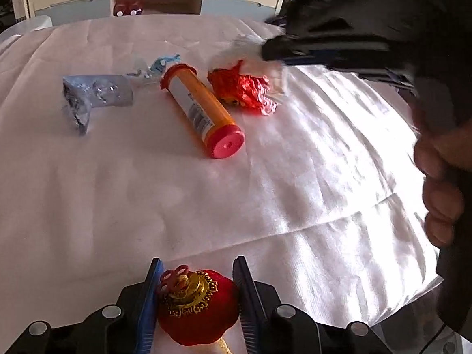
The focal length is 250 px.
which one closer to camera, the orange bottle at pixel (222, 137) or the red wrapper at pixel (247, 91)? The nearer one is the orange bottle.
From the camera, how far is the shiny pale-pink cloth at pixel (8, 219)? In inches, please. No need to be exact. About 5 in from the camera.
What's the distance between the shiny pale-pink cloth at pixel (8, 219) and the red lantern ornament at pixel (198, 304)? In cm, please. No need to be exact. Around 13 cm.
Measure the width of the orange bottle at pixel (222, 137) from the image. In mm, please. I'd say 26 mm.
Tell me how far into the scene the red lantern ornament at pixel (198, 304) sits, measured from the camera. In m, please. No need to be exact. 0.09 m or so.
